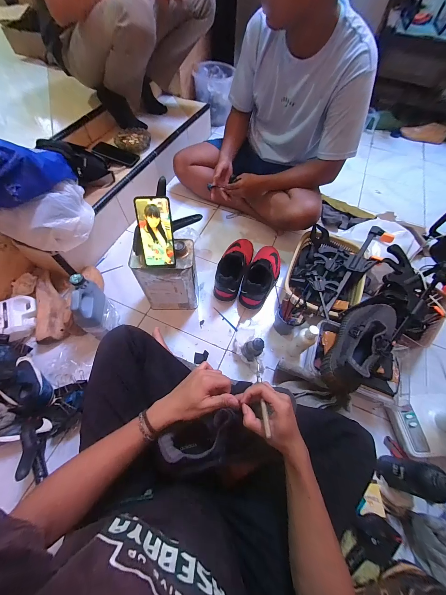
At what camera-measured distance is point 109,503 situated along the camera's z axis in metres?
0.398

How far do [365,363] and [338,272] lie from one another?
33.6 cm

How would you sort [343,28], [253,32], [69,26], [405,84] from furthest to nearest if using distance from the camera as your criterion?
[405,84] > [69,26] > [253,32] > [343,28]

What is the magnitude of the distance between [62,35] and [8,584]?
1351 millimetres

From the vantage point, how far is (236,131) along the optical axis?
86.9 cm

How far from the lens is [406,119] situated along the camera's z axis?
1.394 m

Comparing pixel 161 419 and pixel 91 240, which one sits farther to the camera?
pixel 91 240

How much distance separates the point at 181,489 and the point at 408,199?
1393 millimetres

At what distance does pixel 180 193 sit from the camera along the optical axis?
1041 mm

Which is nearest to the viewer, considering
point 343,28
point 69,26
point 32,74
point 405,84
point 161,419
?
point 161,419

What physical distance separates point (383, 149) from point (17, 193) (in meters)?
1.659

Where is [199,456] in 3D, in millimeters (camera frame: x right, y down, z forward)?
(-42, 286, 410)

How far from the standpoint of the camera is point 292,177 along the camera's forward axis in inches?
32.15

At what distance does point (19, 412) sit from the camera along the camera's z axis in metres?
0.566

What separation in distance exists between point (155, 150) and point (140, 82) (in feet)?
0.694

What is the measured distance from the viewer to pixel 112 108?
106.5cm

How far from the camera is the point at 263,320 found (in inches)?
30.60

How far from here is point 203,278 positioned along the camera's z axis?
84.3cm

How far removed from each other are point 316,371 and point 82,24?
1.276m

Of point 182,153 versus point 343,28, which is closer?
point 343,28

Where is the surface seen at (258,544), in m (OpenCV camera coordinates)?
(0.060, 0.421, 0.388)

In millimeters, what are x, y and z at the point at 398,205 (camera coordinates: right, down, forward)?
(811, -424, 1056)

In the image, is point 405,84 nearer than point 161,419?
No
